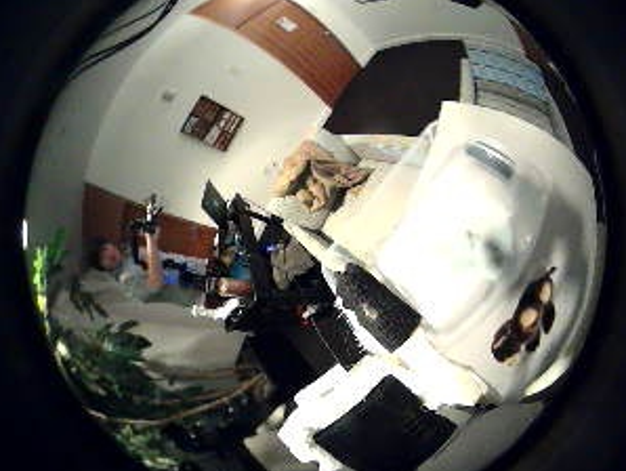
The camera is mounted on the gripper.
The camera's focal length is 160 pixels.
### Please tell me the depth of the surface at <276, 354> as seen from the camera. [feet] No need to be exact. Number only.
4

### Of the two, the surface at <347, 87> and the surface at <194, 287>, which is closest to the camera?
surface at <194, 287>

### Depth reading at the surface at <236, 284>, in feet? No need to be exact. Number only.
2

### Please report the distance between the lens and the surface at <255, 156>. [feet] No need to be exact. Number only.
7

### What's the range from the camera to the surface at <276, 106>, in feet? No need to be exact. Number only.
6

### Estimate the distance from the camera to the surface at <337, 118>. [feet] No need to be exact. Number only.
7

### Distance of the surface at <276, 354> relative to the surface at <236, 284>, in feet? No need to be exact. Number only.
3

